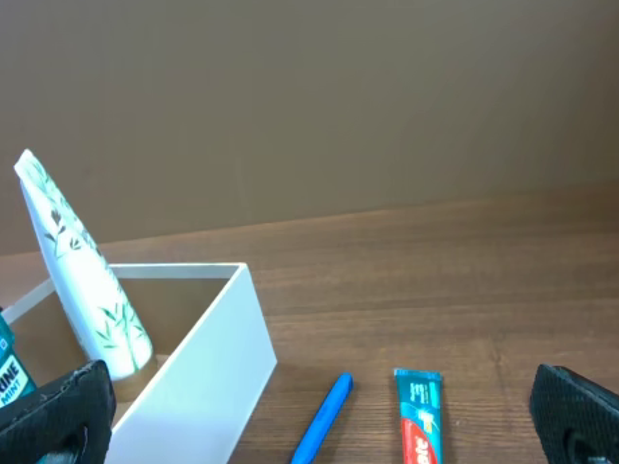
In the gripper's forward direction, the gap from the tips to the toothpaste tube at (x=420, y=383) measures 169 millimeters.
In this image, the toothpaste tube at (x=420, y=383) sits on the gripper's right.
